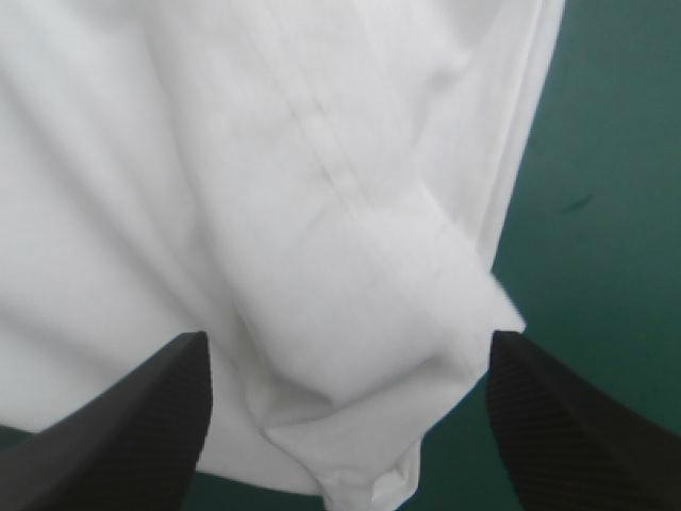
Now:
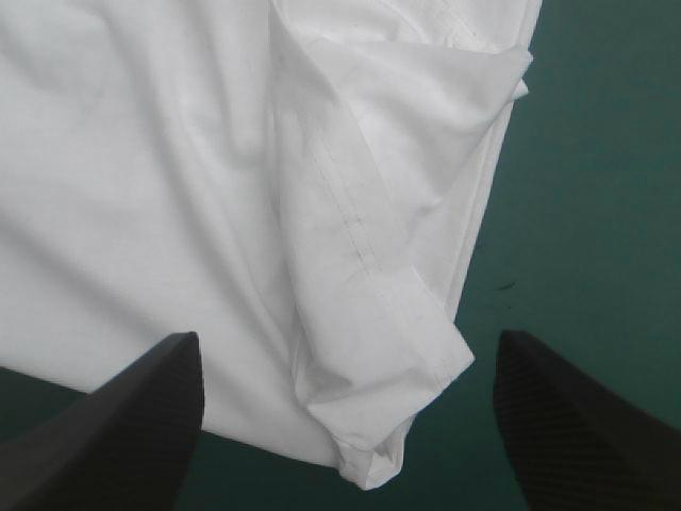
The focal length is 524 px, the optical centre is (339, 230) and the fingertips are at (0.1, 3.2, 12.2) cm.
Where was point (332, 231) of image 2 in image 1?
[270, 135]
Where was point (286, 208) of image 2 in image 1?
[176, 95]
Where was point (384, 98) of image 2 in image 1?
out of view
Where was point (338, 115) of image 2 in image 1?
out of view
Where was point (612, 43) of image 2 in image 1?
out of view
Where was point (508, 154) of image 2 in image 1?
out of view
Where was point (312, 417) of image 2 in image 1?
[276, 445]
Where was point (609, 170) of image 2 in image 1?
out of view
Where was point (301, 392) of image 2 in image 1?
[256, 405]
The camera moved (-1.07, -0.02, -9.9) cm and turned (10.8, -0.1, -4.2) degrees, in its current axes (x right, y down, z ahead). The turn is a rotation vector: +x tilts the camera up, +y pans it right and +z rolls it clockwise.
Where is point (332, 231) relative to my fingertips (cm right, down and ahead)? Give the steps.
Same point in image 1: (270, 135)
Lens distortion: small
Corrected for the turn = (270, 135) rotated by (-10.8, 0.1, 4.2) degrees = (276, 230)
Shift in x = 276 - 332 = -56 px
Pixels from centre = 276 - 339 = -63 px
Depth = (focal length * move right - pixels from centre * move ahead) / shift = (524 * (-1.07) - (-63) * (-9.9)) / (-56) = (-560.68 - 623.7) / (-56) = -1184.38 / (-56) = 21.1 cm
Right of the camera = (x - centre x) * depth / focal length = (332 - 339) * 21.1 / 524 = -0.3 cm
Down from the camera = (y - centre y) * depth / focal length = (231 - 230) * 21.1 / 524 = 0.0 cm
From the fingertips = (right, down, depth) - fingertips = (-0.3, 0.0, 21.1) - (0.1, 3.2, 12.2) = (-0.4, -3.2, 8.9) cm
Would closing now pinch that exact spot? no
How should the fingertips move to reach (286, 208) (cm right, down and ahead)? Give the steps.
Same point in image 1: (176, 95)
Lens distortion: small
Corrected for the turn = (176, 95) rotated by (-10.8, 0.1, 4.2) degrees = (189, 186)
Shift in x = 189 - 286 = -97 px
Pixels from centre = 189 - 339 = -150 px
Depth = (focal length * move right - pixels from centre * move ahead) / shift = (524 * (-1.07) - (-150) * (-9.9)) / (-97) = (-560.68 - 1485) / (-97) = -2045.68 / (-97) = 21.1 cm
Right of the camera = (x - centre x) * depth / focal length = (286 - 339) * 21.1 / 524 = -2.1 cm
Down from the camera = (y - centre y) * depth / focal length = (208 - 230) * 21.1 / 524 = -0.9 cm
From the fingertips = (right, down, depth) - fingertips = (-2.1, -0.9, 21.1) - (0.1, 3.2, 12.2) = (-2.2, -4.1, 8.9) cm
Would closing now pinch that exact spot? no
